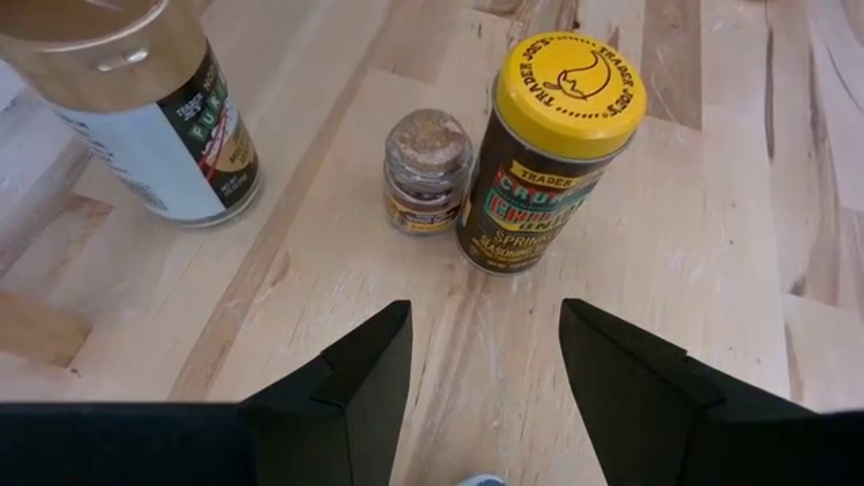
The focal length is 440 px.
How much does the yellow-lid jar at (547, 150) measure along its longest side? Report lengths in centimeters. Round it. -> Around 11 centimeters, longest side.
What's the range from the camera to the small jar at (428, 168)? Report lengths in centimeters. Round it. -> It's roughly 19 centimeters from the lens.
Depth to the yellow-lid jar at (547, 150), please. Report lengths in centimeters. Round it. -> I'd say 14 centimeters.
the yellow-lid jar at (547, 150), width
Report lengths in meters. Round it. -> 0.04 meters wide.
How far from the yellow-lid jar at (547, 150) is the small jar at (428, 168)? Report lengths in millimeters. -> That's roughly 61 millimeters.
